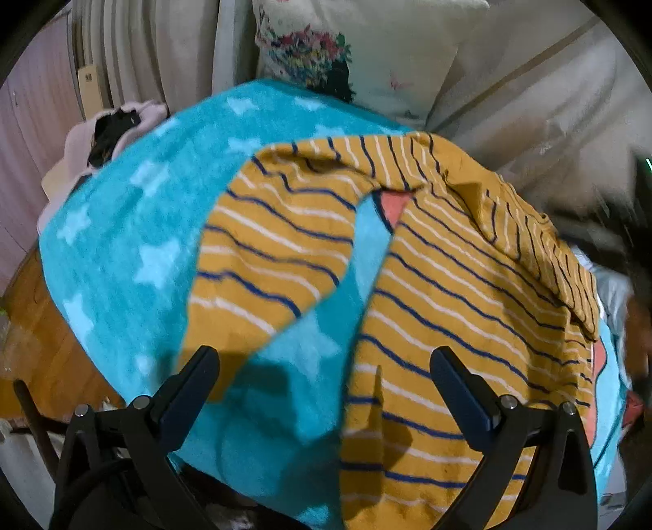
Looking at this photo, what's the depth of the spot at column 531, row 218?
Approx. 0.311 metres
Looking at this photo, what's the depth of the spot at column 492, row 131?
Approx. 0.321 metres
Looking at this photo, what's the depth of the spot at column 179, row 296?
Approx. 0.165 metres
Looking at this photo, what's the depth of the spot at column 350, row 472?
Approx. 0.114 metres
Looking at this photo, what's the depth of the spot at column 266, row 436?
Approx. 0.135 metres
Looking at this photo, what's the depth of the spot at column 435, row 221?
Approx. 0.252 metres
